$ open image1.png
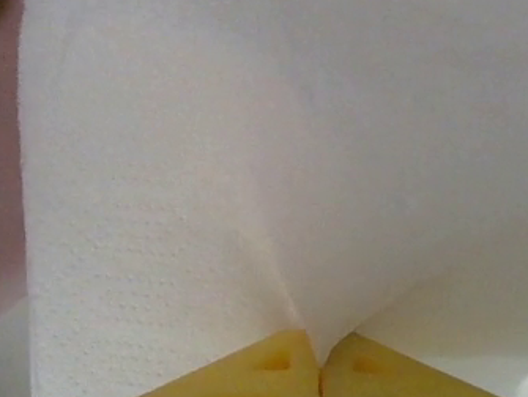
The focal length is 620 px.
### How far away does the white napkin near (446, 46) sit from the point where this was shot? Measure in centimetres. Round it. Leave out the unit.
12

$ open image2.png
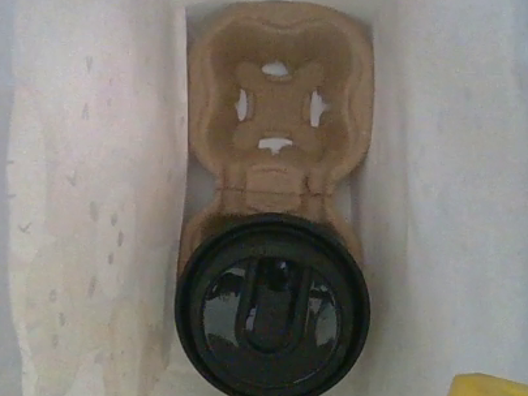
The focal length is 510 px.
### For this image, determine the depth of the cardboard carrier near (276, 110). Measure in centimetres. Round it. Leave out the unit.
33

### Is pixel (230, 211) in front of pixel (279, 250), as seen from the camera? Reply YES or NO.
NO

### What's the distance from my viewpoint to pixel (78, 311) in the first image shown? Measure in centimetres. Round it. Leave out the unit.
10

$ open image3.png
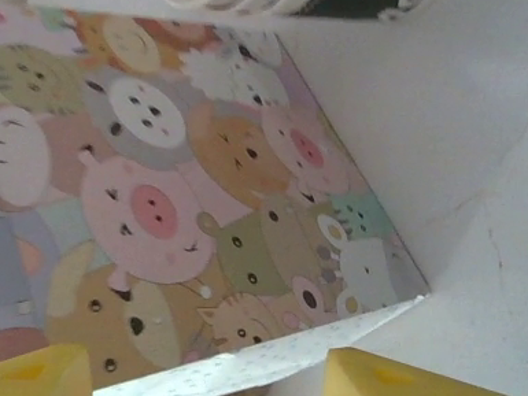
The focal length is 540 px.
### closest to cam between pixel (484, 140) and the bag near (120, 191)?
bag near (120, 191)

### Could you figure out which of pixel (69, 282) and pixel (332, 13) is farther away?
pixel (332, 13)

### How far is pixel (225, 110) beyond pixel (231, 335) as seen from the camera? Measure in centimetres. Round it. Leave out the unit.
8

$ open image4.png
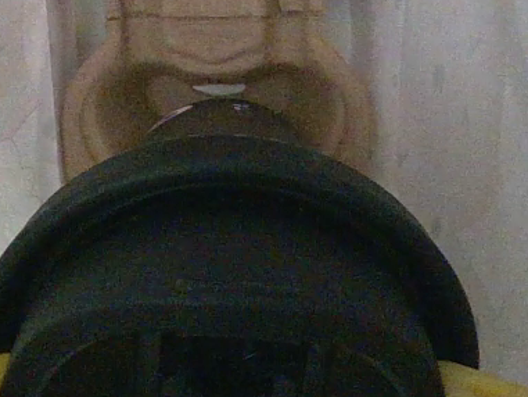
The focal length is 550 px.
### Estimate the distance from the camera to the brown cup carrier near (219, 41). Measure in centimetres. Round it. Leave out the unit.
18

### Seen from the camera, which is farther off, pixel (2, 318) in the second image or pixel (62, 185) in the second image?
pixel (62, 185) in the second image

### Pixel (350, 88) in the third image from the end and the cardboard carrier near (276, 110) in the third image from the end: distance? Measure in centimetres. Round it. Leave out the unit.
5

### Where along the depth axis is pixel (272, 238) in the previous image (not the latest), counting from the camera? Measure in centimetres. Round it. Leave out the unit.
26

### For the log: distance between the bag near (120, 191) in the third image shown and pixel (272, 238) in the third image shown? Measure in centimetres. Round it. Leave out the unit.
8

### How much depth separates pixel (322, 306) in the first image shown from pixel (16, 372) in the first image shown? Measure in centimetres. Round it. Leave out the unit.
15

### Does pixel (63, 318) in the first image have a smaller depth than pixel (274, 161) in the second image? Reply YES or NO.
YES

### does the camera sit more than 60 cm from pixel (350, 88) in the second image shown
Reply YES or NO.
NO

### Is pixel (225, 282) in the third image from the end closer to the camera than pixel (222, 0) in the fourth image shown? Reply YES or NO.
NO

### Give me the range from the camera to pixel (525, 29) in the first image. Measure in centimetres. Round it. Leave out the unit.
12

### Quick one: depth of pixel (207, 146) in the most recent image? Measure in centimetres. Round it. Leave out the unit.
8

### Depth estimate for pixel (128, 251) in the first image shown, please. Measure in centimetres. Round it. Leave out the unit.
10

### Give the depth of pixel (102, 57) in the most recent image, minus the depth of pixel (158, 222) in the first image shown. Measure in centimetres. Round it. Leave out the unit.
8

